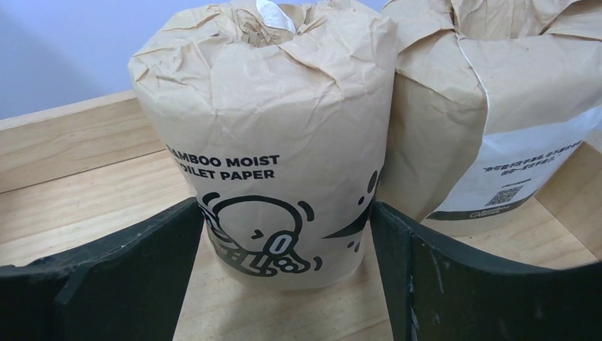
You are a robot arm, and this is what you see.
(1) In this picture, how far from the camera is the spot at pixel 526,134?
Solution: Around 11.1 centimeters
(2) Tell me the distance from the camera to the spot at pixel 367,116.
Solution: Around 9.5 centimeters
(3) So how far is the spot at pixel 367,116 from the spot at pixel 390,278?
Solution: Around 6.5 centimeters
(4) Compute the depth of the spot at pixel 243,185 in camera coordinates.
Solution: Around 10.3 centimeters
(5) Depth reading at the spot at pixel 368,115?
Solution: Around 9.5 centimeters
(6) Taking depth into account, what's the distance between the spot at pixel 526,134 and the spot at pixel 565,123?
Solution: Around 1.6 centimeters
(7) How far does the camera sit from the spot at pixel 229,14?
Solution: Around 12.0 centimeters
(8) how far away is the spot at pixel 565,123 from the camera in this shot
Solution: Around 11.2 centimeters
